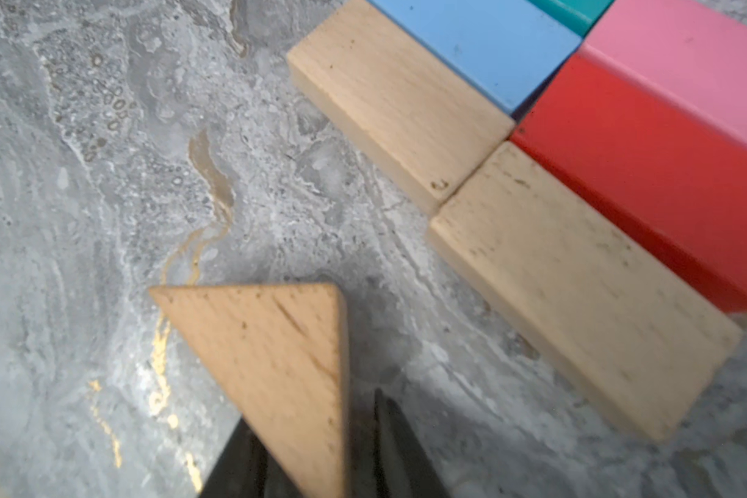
### In the end effector's frame, what displacement reaches the plain wood triangle at [276, 373] (inches)?
0.4 to the left / 0.8 up / 0.2 back

